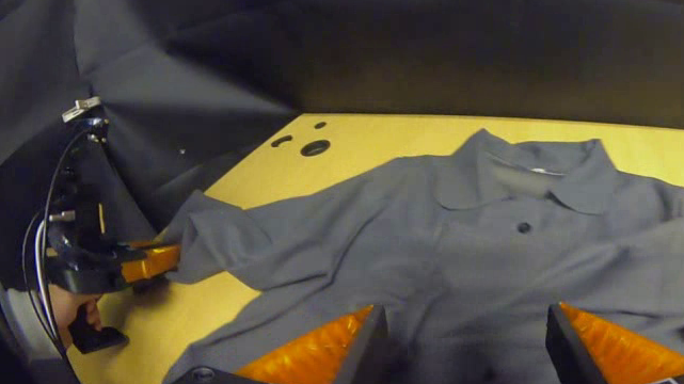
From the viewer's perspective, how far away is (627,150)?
35.1 cm

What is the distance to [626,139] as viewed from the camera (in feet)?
1.216

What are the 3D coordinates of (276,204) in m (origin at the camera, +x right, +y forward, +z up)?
(-0.090, 0.466, -0.019)

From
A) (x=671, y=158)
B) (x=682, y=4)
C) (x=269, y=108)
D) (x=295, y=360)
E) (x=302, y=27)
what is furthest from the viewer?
(x=269, y=108)

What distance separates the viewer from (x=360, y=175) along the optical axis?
0.457m

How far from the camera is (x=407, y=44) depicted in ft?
1.515

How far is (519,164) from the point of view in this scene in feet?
1.306

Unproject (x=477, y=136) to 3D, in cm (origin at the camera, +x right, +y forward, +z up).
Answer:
(18.9, 45.0, 9.0)

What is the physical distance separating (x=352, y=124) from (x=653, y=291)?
57.7cm

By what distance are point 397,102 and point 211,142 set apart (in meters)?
0.438

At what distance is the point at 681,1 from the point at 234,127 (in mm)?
844

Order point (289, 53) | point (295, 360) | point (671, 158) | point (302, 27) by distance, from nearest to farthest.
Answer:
1. point (295, 360)
2. point (671, 158)
3. point (302, 27)
4. point (289, 53)

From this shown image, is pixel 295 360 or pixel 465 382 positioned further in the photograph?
pixel 465 382

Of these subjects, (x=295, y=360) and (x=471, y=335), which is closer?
(x=295, y=360)

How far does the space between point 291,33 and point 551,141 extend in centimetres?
47.0

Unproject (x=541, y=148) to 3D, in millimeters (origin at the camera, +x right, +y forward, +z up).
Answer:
(269, 406, 66)

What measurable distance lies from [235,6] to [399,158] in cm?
43.0

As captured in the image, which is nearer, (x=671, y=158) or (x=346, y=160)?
(x=671, y=158)

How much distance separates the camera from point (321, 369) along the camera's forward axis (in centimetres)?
10.3

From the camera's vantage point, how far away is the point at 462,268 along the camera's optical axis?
0.961ft

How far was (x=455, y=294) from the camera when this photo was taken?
268mm

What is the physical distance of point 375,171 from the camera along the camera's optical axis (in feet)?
1.506

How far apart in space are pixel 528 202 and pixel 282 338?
31.1 cm
